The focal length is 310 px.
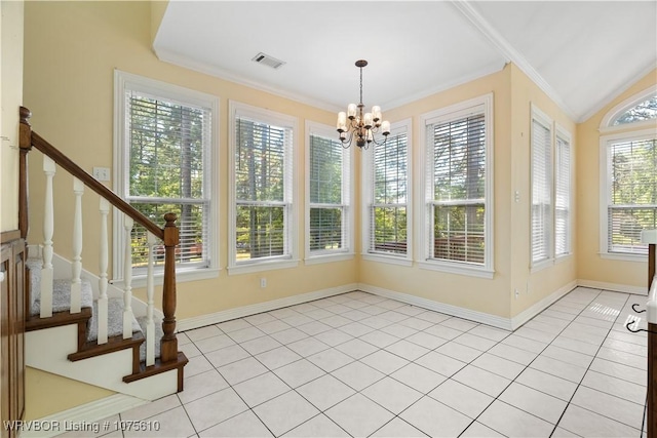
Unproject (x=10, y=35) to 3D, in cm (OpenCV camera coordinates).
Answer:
(-165, -96, 162)

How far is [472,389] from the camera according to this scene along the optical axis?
220 centimetres

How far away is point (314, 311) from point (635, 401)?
293 centimetres

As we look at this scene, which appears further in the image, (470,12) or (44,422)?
(470,12)

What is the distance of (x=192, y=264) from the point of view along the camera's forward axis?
11.3 feet

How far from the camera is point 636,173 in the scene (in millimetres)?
4836

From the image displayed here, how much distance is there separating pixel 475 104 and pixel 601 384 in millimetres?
2913

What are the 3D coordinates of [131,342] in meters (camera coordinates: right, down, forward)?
(-1.26, 0.79, 1.99)

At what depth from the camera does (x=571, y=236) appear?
204 inches

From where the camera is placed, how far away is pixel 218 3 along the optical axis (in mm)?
2545

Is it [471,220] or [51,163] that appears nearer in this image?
[51,163]

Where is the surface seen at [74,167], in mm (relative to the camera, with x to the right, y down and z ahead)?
(-1528, -309, 1870)

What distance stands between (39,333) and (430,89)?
4428mm

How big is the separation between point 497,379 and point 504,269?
1.42m

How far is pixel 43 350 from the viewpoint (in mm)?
1762

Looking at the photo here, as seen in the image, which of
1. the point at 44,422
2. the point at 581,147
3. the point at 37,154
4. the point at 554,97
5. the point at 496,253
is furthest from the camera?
the point at 581,147

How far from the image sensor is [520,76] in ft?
11.6

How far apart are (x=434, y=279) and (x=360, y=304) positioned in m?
1.05

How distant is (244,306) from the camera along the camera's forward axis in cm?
378

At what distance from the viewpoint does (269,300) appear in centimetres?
401

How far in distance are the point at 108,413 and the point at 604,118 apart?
7275 mm

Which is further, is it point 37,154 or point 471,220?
point 471,220

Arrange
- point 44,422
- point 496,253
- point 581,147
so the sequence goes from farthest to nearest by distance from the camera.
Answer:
1. point 581,147
2. point 496,253
3. point 44,422
